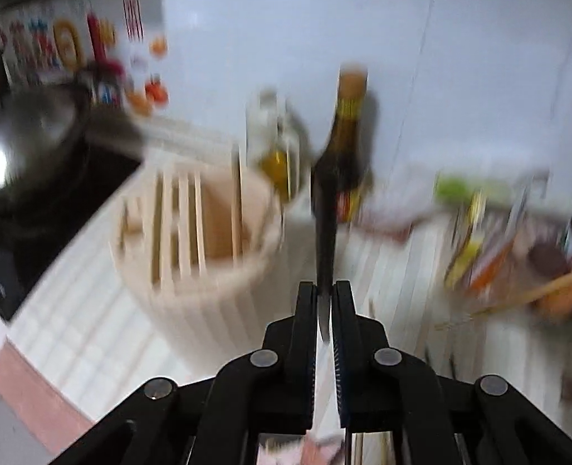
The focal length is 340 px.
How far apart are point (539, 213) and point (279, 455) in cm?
45.6

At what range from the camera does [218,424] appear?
0.185 feet

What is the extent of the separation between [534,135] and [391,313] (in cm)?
30.4

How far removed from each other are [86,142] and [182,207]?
0.41 metres

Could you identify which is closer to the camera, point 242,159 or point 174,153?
point 242,159

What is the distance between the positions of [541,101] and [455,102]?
0.11 m

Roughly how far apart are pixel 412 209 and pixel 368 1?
0.932 feet

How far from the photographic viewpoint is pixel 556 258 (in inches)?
12.83

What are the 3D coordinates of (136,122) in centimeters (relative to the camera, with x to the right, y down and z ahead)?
(-32.1, -22.3, 64.5)

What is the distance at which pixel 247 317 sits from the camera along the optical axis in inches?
10.28

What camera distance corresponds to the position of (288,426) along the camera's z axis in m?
0.07

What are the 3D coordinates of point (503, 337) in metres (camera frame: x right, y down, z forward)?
(0.296, 0.155, 0.390)

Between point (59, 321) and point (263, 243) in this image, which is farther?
point (59, 321)

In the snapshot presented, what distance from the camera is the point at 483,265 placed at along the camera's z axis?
35.9 centimetres

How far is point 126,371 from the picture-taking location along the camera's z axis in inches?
14.63

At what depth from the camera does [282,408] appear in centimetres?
6.8

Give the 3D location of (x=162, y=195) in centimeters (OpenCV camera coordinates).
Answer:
(-10.6, -3.0, 27.7)

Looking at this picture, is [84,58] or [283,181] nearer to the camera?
[283,181]

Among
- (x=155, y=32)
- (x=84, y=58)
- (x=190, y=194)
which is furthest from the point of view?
(x=84, y=58)

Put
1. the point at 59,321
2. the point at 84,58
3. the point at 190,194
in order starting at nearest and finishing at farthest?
the point at 190,194
the point at 59,321
the point at 84,58

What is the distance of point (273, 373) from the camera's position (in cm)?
7.5

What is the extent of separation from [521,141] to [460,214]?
0.13 m

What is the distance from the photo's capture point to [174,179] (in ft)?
0.95
